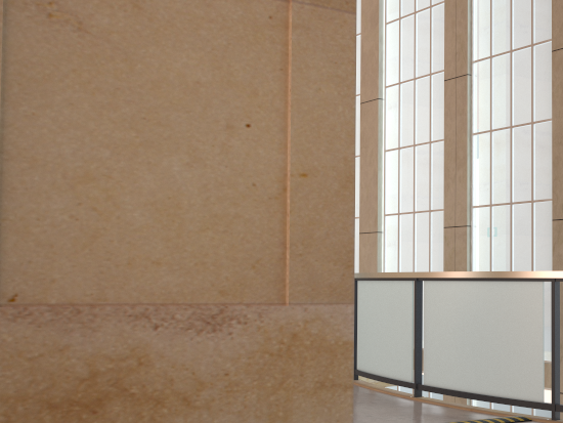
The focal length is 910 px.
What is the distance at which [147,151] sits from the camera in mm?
5650

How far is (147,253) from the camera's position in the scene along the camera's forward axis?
561 cm

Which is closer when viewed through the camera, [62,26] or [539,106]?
[62,26]

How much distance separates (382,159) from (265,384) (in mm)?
18206

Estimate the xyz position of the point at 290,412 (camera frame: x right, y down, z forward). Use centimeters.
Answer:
(6, 135, 603)

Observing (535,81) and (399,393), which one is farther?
(535,81)

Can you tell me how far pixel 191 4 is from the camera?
231 inches

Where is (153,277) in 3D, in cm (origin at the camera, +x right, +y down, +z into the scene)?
(-80, 41, 561)

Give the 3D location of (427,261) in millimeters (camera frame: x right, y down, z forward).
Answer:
(3557, 1226, 22009)

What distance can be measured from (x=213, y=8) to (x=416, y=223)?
55.8 ft

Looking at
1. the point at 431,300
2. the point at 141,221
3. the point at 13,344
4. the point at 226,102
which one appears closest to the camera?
the point at 13,344

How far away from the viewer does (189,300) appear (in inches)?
226

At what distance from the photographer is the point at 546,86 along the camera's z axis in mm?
19079

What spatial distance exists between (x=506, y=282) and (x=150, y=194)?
6.69m

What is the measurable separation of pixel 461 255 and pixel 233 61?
1557 centimetres

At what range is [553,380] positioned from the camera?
1052 centimetres

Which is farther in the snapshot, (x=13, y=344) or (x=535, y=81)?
(x=535, y=81)

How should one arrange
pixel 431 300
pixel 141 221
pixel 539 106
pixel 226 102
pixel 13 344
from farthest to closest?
pixel 539 106 > pixel 431 300 > pixel 226 102 > pixel 141 221 > pixel 13 344

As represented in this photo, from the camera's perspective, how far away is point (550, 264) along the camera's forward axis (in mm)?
18686

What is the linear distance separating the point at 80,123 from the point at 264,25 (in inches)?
58.7

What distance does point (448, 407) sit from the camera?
11.7 meters

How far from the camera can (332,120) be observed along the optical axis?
635 cm

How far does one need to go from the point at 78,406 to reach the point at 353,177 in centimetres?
247
